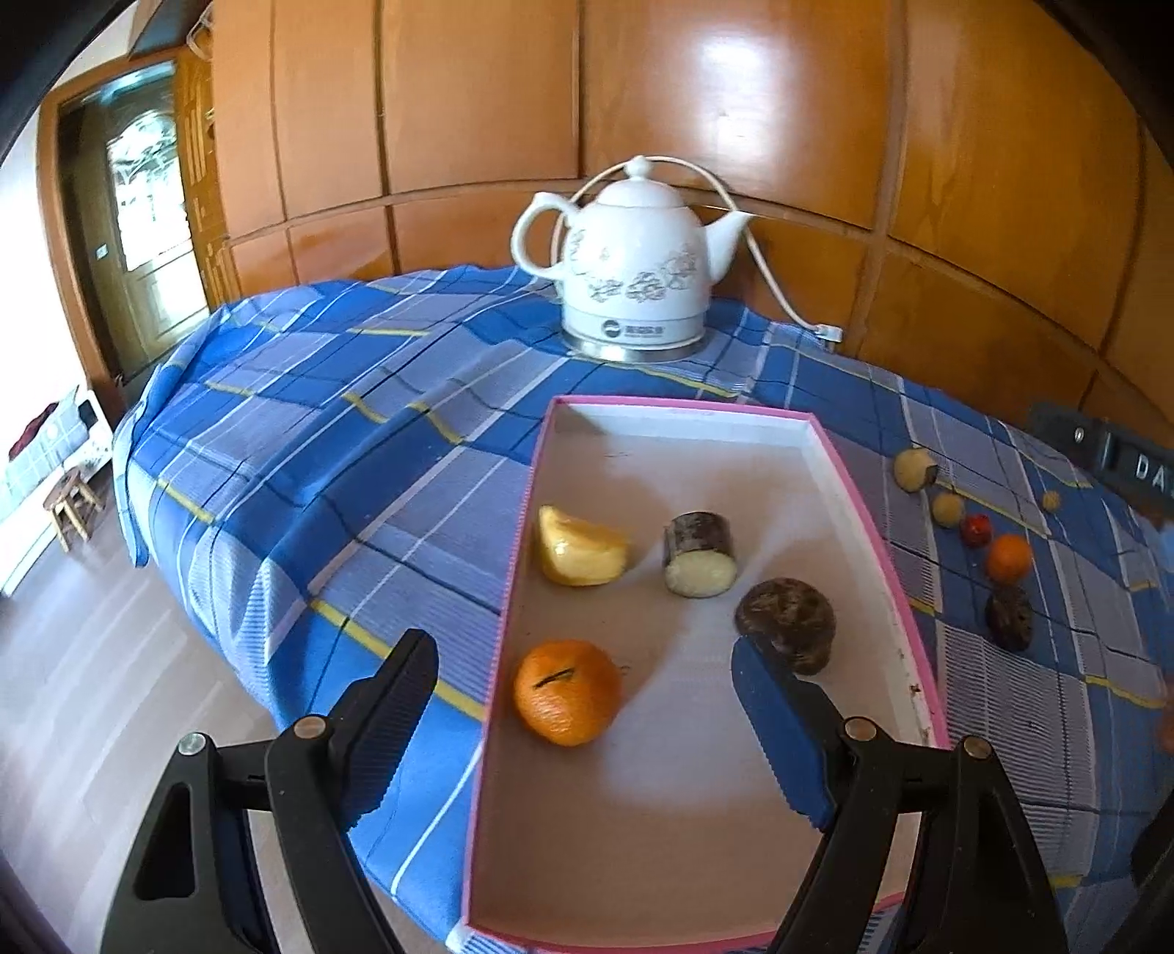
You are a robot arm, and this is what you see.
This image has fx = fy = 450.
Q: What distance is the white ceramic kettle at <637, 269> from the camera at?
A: 35.2 centimeters.
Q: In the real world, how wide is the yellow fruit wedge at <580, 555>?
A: 4.4 centimeters.
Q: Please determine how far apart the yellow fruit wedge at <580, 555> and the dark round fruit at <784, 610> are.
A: 9.7 centimeters.
